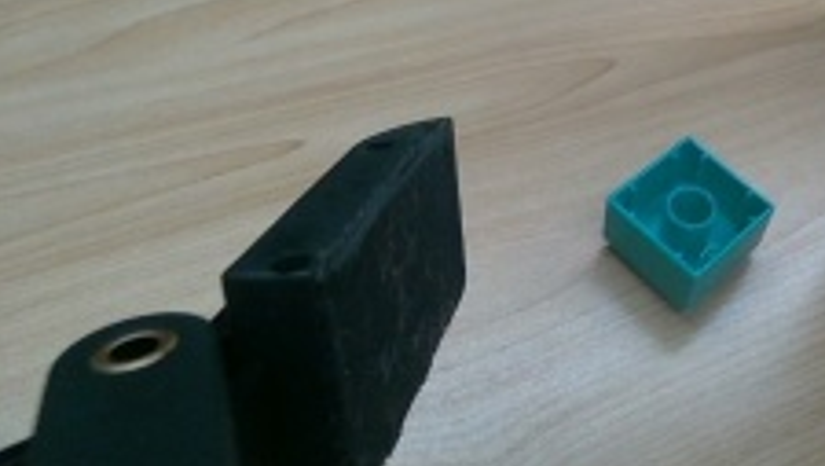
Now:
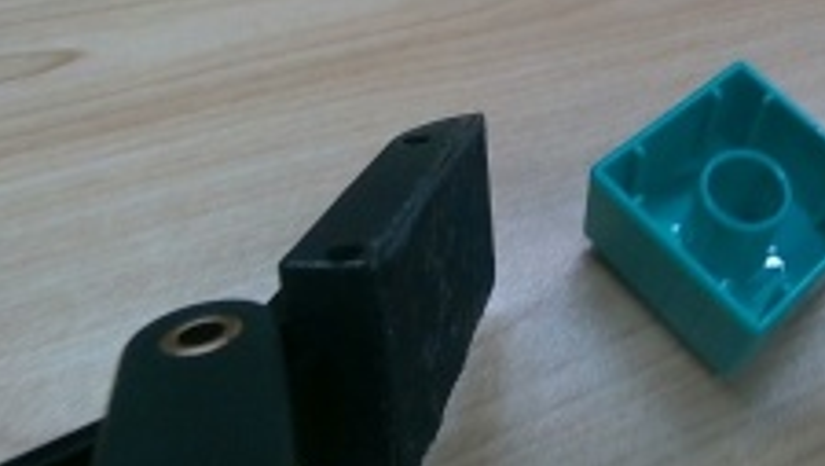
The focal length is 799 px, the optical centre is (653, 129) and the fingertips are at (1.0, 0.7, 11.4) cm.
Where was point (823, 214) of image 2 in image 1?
[735, 219]
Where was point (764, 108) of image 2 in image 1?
[702, 162]
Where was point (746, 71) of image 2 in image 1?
[691, 141]
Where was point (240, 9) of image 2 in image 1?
[390, 112]
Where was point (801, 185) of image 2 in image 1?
[722, 203]
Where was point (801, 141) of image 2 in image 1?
[722, 180]
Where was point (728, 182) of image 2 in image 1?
[682, 203]
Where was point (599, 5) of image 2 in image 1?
[606, 102]
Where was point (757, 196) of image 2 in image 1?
[697, 210]
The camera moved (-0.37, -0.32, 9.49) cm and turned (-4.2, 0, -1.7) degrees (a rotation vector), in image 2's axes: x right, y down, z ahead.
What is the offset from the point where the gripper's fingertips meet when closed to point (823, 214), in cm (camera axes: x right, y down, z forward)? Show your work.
In image 1: (735, 219)
Lens distortion: small
Without the rotation = (735, 219) rotated by (4.2, 0, 1.7) degrees = (733, 162)
Disparity in x = 733 − 823 = -90 px
Pixels from centre = 733 − 653 = 80 px
Depth = (focal length × move right − pixels from centre × move ahead) / disparity = (799 × (-0.37) − 80 × 9.49) / (-90) = (-295.63 − 759.2) / (-90) = -1054.83 / (-90) = 11.7 cm
Right of the camera = (x − centre x) × depth / focal length = (823 − 653) × 11.7 / 799 = 2.5 cm
Down from the camera = (y − centre y) × depth / focal length = (214 − 129) × 11.7 / 799 = 1.2 cm
Offset = (right, down, depth) − fingertips = (2.5, 1.2, 11.7) − (1.0, 0.7, 11.4) = (1.5, 0.5, 0.3) cm
Is that point where the fingertips would close? yes
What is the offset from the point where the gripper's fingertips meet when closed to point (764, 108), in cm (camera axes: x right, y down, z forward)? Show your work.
In image 1: (702, 162)
Lens distortion: small
Without the rotation = (702, 162) rotated by (4.2, 0, 1.7) degrees = (702, 105)
Disparity in x = 702 − 764 = -62 px
Pixels from centre = 702 − 653 = 49 px
Depth = (focal length × move right − pixels from centre × move ahead) / disparity = (799 × (-0.37) − 49 × 9.49) / (-62) = (-295.63 − 465.01) / (-62) = -760.64 / (-62) = 12.3 cm
Right of the camera = (x − centre x) × depth / focal length = (764 − 653) × 12.3 / 799 = 1.7 cm
Down from the camera = (y − centre y) × depth / focal length = (108 − 129) × 12.3 / 799 = -0.3 cm
Offset = (right, down, depth) − fingertips = (1.7, -0.3, 12.3) − (1.0, 0.7, 11.4) = (0.7, -1.0, 0.9) cm
Is that point where the fingertips would close? maybe
